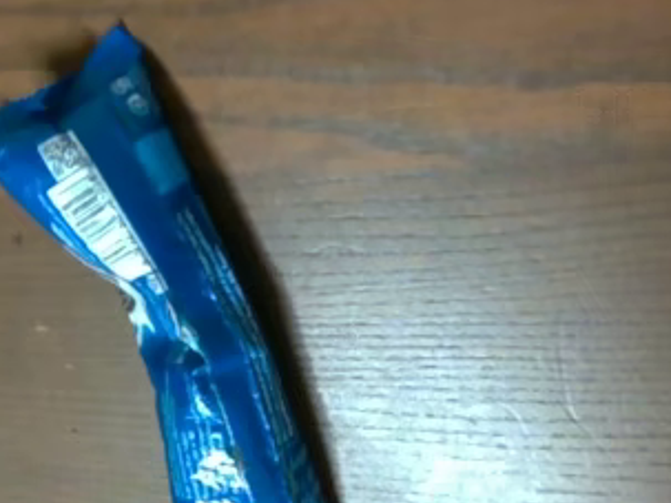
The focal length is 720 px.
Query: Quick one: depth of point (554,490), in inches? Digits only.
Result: 9.4
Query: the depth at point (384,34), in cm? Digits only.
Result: 20.9
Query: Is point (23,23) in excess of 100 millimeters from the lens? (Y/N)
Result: Y
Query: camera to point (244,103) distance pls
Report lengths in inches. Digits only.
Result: 8.8
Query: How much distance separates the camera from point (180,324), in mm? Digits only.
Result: 216
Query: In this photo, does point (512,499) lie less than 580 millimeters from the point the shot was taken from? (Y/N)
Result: Y
